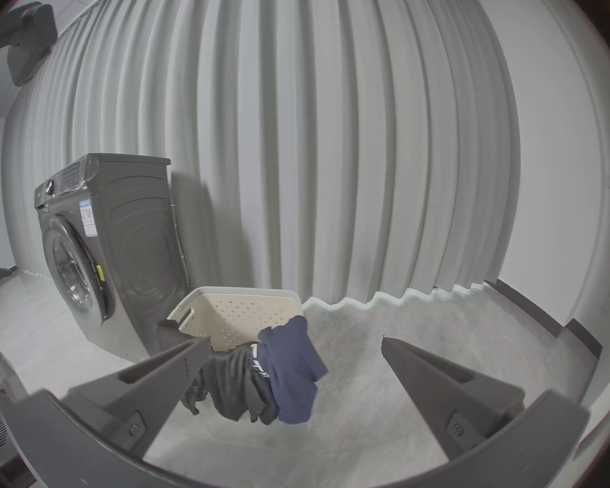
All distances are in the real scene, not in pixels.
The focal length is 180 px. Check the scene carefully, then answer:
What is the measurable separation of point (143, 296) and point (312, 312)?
82.6cm

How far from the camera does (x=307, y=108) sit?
0.74 m

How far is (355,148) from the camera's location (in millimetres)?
834

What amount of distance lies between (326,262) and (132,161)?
0.97 m

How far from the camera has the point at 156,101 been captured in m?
0.65

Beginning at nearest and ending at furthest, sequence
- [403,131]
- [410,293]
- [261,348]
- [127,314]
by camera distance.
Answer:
[261,348] → [127,314] → [403,131] → [410,293]

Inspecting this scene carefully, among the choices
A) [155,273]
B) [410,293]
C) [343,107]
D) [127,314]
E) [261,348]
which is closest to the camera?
[261,348]

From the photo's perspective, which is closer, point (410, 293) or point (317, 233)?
point (317, 233)

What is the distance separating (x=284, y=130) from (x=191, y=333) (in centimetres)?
92.2

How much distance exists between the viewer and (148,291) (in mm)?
534

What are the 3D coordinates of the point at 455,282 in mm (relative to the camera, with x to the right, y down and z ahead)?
(1123, 275, 1140)

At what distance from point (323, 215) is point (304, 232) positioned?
12.9 centimetres

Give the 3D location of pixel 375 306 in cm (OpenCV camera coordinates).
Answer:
(42.6, 37.6, 104.9)

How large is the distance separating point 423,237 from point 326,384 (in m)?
0.95

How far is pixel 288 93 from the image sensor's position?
71.6 cm

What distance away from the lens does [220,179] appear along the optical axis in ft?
2.67

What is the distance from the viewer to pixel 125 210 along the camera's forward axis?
435 mm

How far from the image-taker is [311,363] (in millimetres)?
372

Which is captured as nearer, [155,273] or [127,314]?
[127,314]

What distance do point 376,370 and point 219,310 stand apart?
0.66 m

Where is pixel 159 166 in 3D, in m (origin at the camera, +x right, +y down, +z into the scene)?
(-0.585, -0.319, 0.588)

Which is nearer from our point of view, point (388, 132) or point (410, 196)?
point (388, 132)

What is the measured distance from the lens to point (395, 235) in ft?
3.27
